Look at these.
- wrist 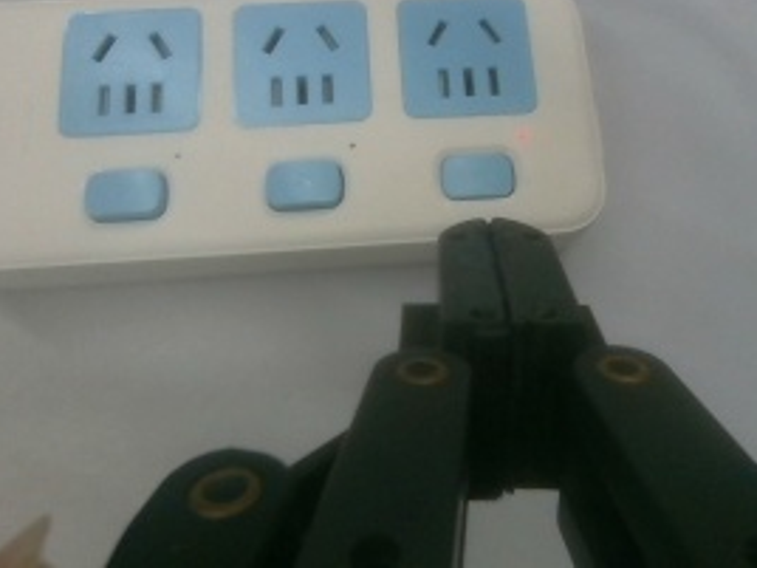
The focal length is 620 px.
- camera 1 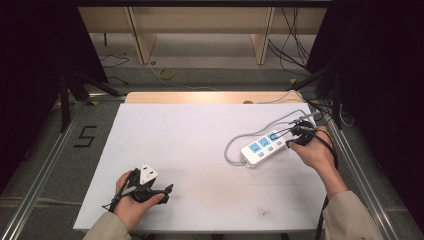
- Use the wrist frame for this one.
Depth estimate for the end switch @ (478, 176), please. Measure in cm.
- 15.0 cm.
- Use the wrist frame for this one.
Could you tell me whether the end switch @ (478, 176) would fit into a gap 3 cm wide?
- Yes.
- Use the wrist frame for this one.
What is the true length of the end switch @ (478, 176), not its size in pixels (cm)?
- 1.7 cm.
